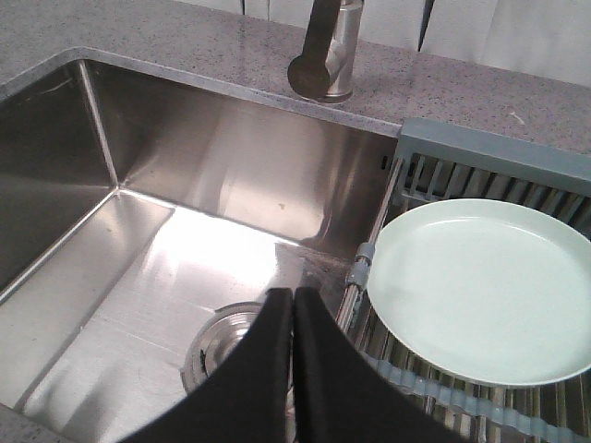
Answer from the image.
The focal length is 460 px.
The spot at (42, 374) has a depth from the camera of 46.5 centimetres.
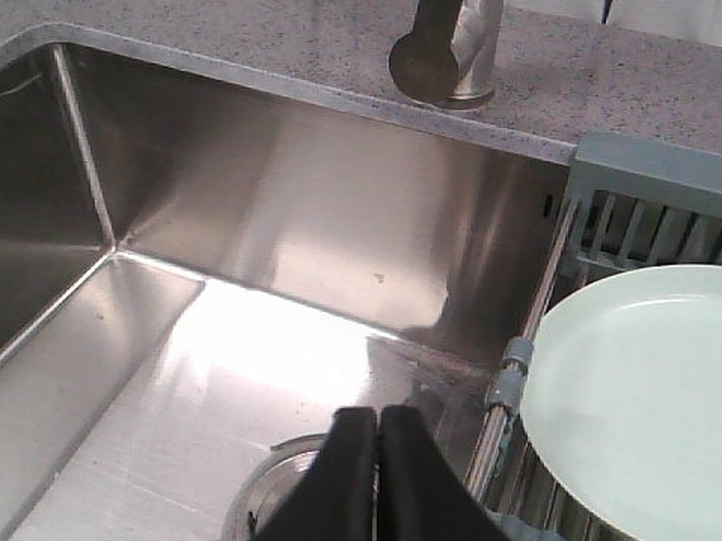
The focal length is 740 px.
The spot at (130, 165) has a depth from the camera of 61.0 centimetres.
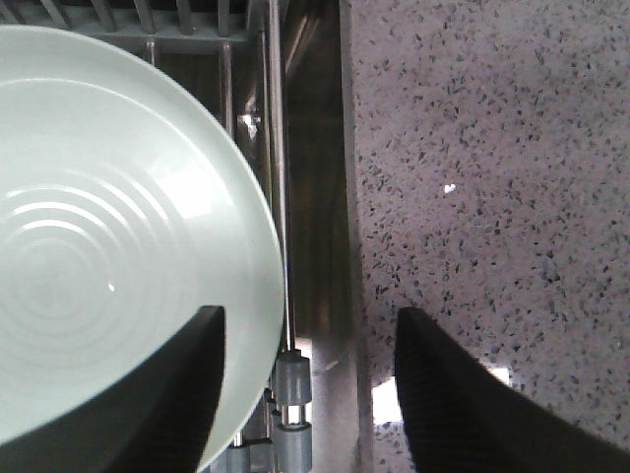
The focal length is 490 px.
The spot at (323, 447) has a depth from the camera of 17.4 centimetres.
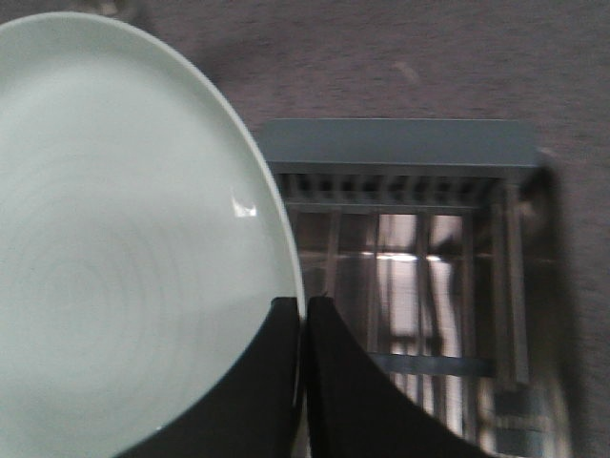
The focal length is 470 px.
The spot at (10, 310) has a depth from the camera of 18.1 centimetres.
